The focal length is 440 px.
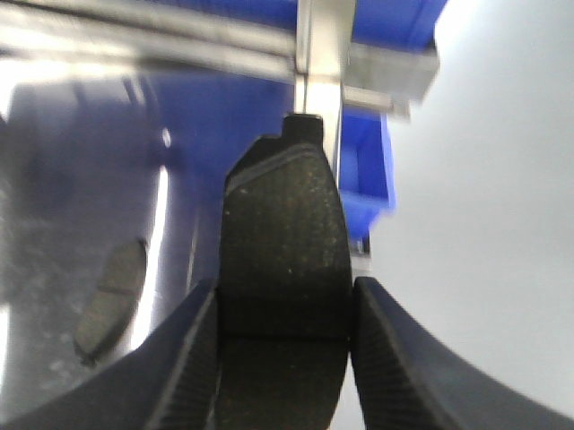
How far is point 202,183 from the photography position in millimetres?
460

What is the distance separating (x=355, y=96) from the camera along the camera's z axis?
66.1cm

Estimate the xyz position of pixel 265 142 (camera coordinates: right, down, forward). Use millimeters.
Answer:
(-8, -26, 192)

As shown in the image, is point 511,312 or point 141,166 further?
point 511,312

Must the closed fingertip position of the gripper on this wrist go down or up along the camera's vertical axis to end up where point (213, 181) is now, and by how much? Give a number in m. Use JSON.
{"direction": "up", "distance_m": 0.051}

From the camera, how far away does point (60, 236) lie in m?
0.414

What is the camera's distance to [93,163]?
1.541 feet

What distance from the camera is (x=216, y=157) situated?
48.2 centimetres

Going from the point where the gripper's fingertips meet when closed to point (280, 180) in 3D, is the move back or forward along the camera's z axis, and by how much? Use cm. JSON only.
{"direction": "forward", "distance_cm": 6.0}

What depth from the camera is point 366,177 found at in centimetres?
116.9

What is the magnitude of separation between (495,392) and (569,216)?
1.602m

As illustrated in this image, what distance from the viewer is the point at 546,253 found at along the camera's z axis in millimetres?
1324

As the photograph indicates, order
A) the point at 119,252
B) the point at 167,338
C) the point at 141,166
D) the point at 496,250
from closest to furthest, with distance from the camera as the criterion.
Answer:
1. the point at 167,338
2. the point at 119,252
3. the point at 141,166
4. the point at 496,250

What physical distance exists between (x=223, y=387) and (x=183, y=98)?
46.4cm

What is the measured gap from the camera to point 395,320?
99mm

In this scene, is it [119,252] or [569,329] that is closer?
[119,252]

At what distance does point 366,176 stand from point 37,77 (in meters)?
0.812

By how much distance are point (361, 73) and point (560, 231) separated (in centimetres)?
109.3

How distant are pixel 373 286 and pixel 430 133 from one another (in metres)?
1.611

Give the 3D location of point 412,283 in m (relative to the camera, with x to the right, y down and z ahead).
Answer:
(0.350, 0.227, 1.229)

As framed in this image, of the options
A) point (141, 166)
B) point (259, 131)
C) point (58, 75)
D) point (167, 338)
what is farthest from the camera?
point (58, 75)

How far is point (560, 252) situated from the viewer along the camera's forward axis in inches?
52.33

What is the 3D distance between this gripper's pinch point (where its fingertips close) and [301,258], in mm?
39

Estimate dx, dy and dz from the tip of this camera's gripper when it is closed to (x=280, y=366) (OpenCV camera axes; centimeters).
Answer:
(-0.1, 1.5, 0.1)

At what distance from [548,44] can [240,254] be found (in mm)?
2277

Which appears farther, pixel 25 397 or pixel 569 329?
pixel 569 329

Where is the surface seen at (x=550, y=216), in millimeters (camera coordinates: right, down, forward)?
(838, 47, 1413)
